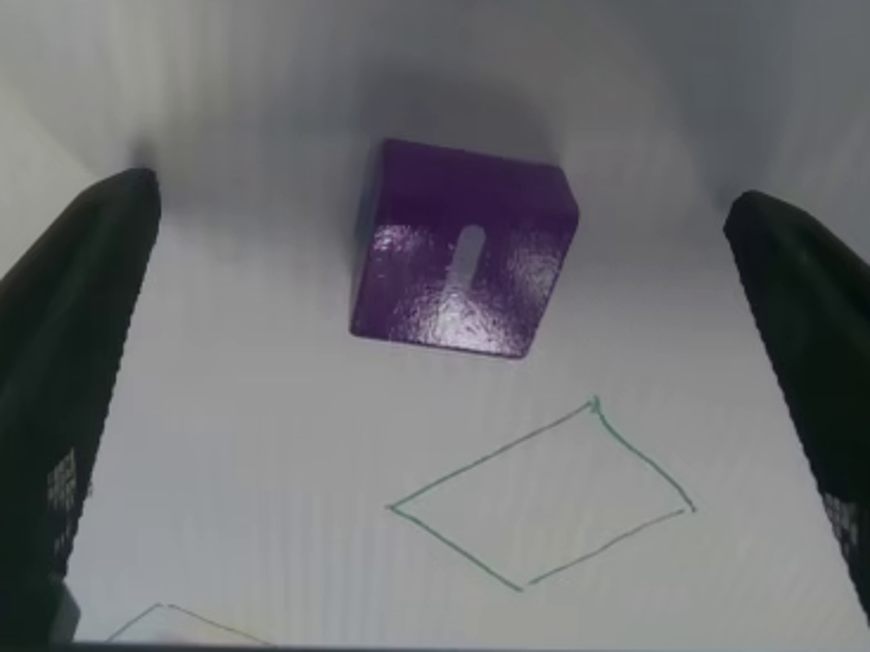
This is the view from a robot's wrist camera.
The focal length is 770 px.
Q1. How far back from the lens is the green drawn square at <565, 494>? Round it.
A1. 17cm

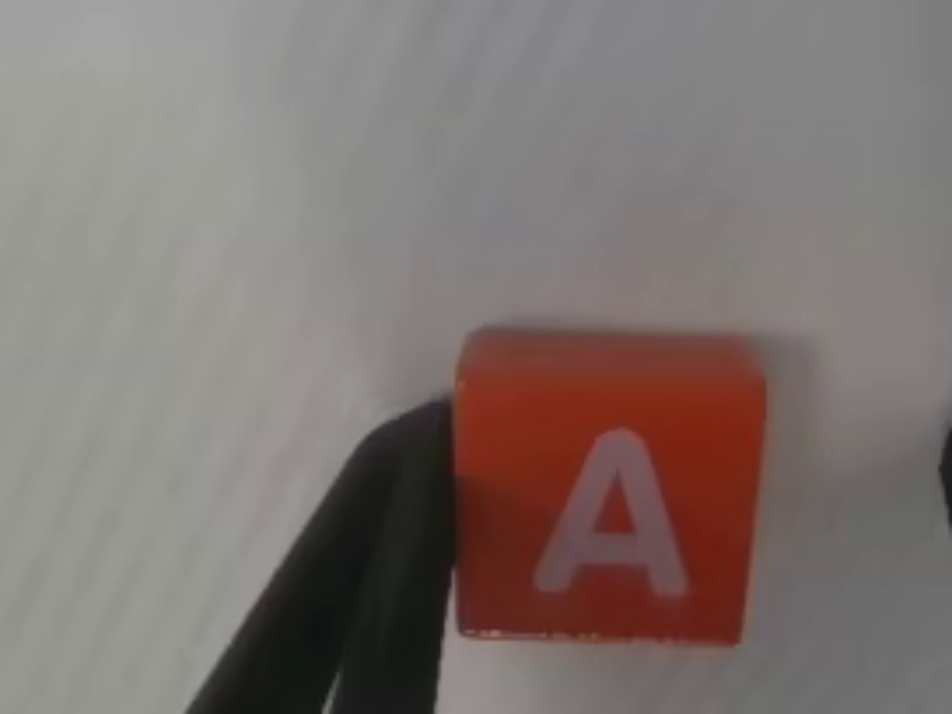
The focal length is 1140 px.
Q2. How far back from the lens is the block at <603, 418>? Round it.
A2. 11cm

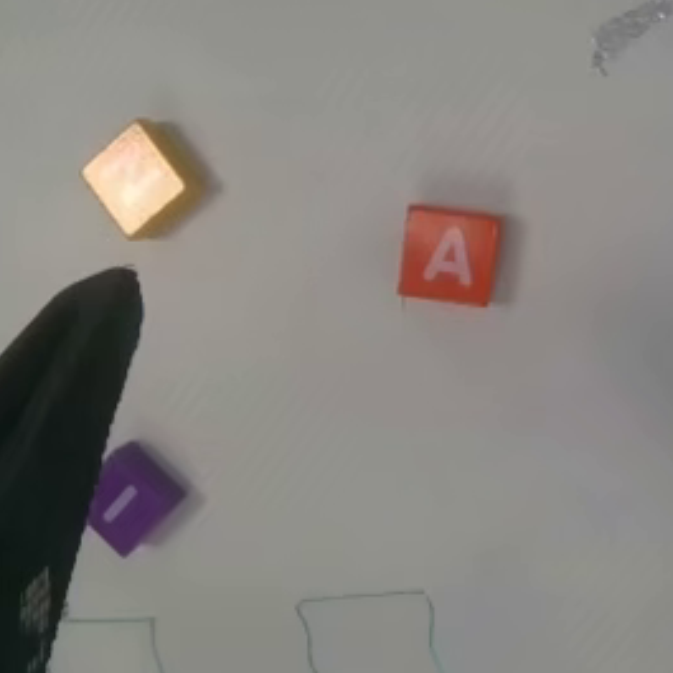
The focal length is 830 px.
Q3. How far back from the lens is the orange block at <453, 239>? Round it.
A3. 27cm

